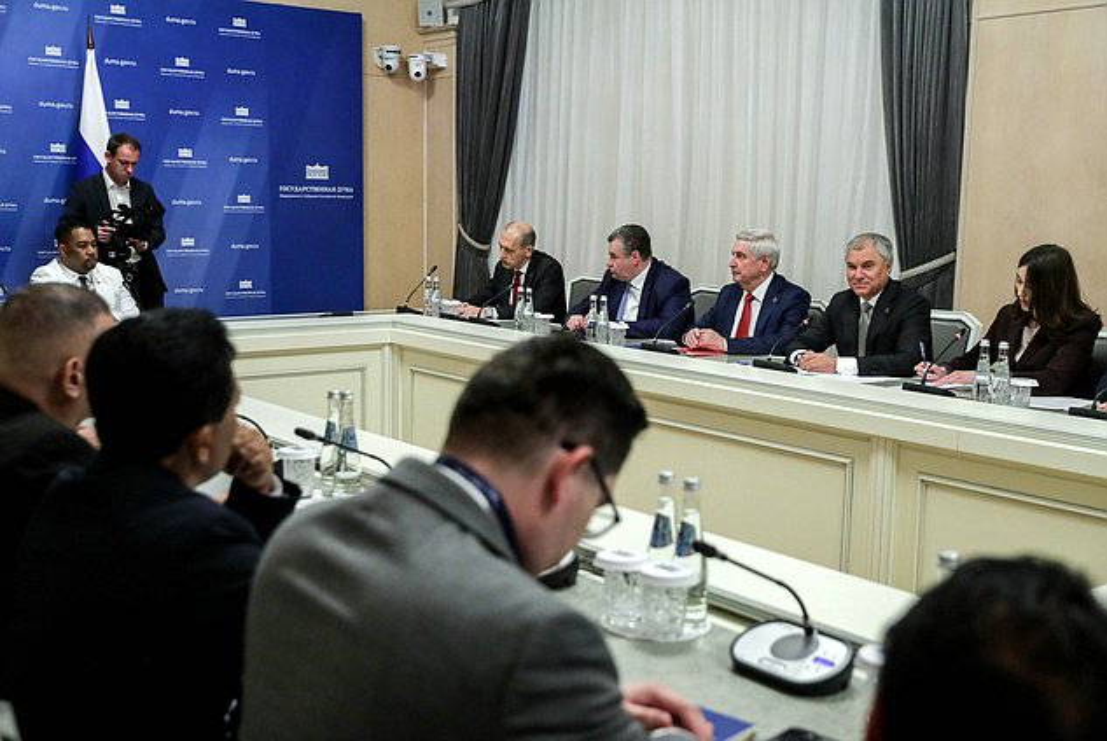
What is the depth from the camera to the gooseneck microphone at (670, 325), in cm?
457.8
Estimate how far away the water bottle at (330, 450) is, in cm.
271.9
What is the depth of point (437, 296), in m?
5.785
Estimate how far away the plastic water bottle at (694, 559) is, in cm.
181.6
